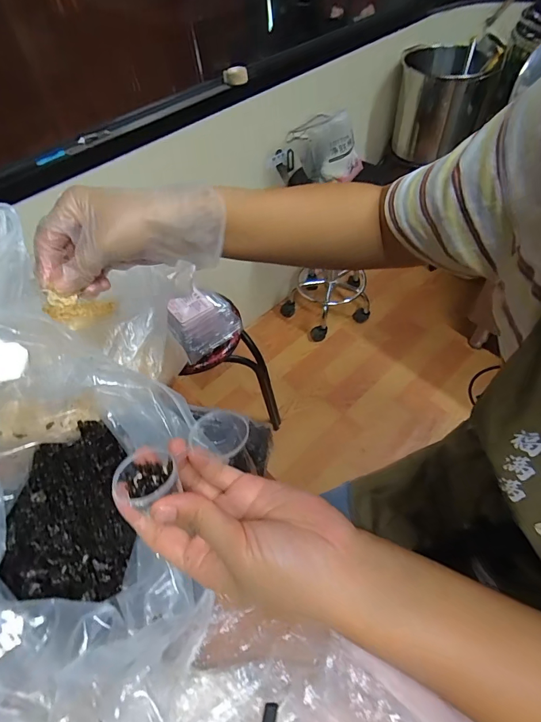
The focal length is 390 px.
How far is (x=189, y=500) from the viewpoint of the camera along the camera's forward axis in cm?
23.4

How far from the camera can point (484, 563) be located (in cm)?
41.4

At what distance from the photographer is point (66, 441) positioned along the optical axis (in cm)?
38.8

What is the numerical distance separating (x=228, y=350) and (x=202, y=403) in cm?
43.3

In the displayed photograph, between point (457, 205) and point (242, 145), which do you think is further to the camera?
point (242, 145)

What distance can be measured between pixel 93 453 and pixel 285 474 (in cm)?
98.3

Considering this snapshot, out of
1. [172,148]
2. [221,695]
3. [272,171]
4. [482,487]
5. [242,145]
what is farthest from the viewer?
[272,171]

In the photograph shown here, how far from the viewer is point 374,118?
1652mm

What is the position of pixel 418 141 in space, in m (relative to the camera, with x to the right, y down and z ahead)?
(0.609, -0.905, 1.628)

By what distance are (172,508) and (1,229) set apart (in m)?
0.34

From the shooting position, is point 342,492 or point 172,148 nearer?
point 342,492

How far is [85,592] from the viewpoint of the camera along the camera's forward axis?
0.30 metres

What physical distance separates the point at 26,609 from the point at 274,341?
144.5cm

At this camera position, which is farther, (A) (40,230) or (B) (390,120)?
(B) (390,120)

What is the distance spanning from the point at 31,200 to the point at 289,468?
3.294 feet

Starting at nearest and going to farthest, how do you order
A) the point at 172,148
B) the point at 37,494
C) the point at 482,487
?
the point at 37,494 → the point at 482,487 → the point at 172,148

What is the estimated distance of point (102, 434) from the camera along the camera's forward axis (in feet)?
1.28

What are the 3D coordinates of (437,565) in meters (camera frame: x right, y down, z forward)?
(0.107, 0.131, 0.252)

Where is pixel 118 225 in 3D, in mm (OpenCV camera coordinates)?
(-119, -106, 310)

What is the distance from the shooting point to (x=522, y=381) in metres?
0.26

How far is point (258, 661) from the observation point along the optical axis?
0.32 m

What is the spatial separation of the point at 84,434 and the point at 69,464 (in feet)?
0.10

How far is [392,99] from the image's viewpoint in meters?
1.66
